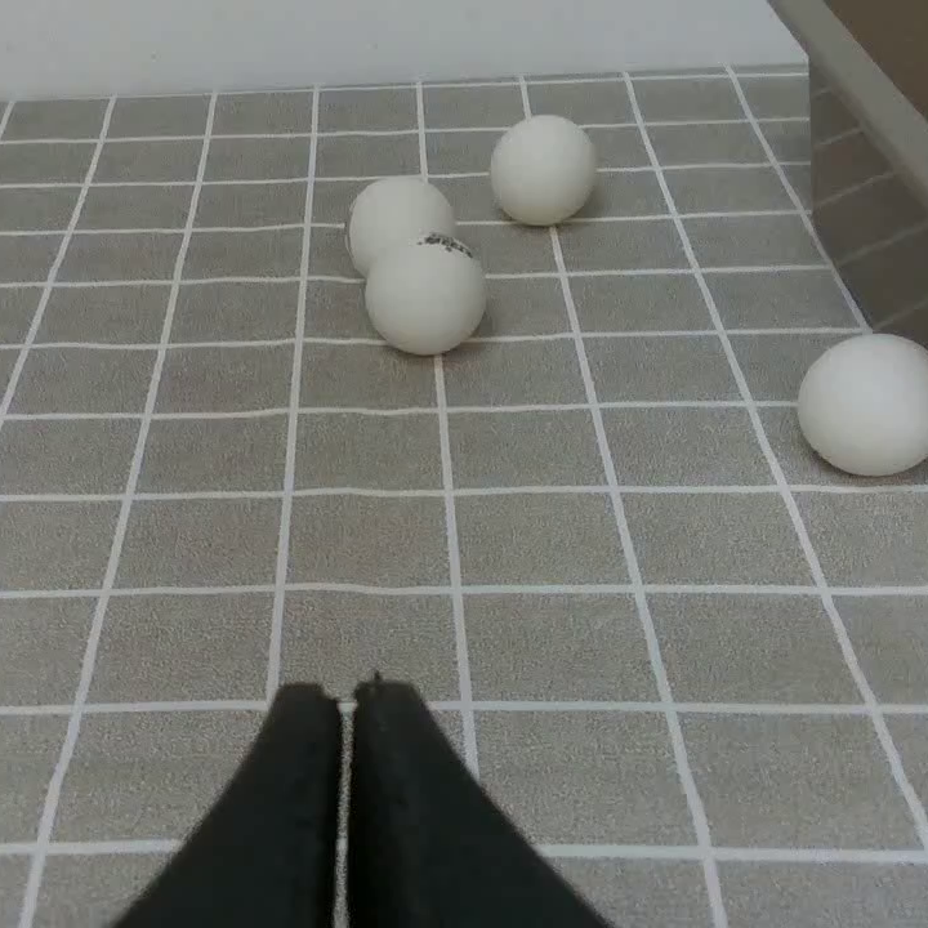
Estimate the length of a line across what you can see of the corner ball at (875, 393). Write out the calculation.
Actual size ≈ 4.2 cm
Edge pixels: (875, 333), (875, 477)
Apparent size = 477 - 333 = 144 px
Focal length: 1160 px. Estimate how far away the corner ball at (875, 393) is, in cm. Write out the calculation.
Distance = focal length * actual size / apparent size = 1160 * 4.2 / 144 = 33.8 cm
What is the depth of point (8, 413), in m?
0.378
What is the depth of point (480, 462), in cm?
35.7
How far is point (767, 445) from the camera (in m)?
0.363
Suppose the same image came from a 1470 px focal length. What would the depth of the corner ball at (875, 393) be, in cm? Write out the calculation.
Distance = focal length * actual size / apparent size = 1470 * 4.2 / 144 = 42.9 cm
